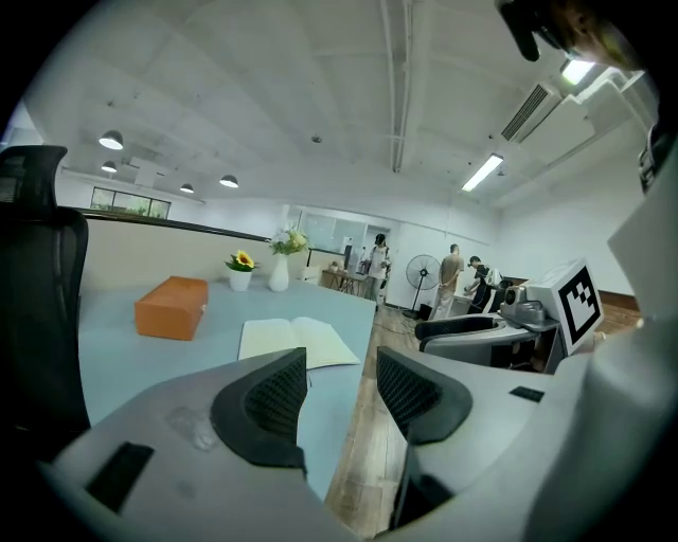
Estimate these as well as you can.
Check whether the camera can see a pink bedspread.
No.
